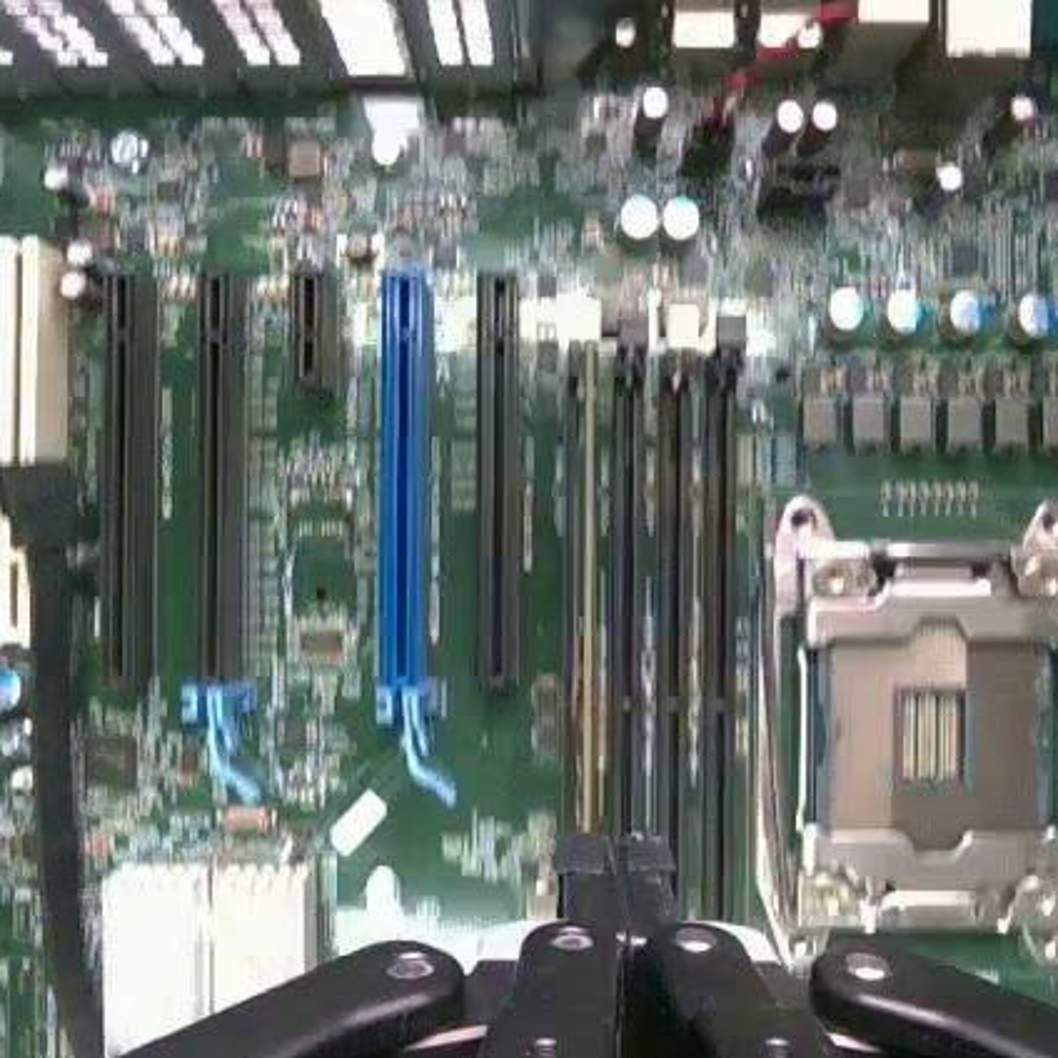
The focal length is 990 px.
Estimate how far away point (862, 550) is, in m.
0.21
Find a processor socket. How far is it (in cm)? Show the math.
Position in the image: (946, 657)
Opposite edges: (935, 542), (941, 927)
Span in the image = √((941 - 935)² + (927 - 542)²) = 385 px
Actual span ≈ 8.4 cm
Depth = focal length · actual span / span in the image = 990 · 8.4 / 385 = 21.6 cm
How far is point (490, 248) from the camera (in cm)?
21.9
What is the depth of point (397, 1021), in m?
0.09
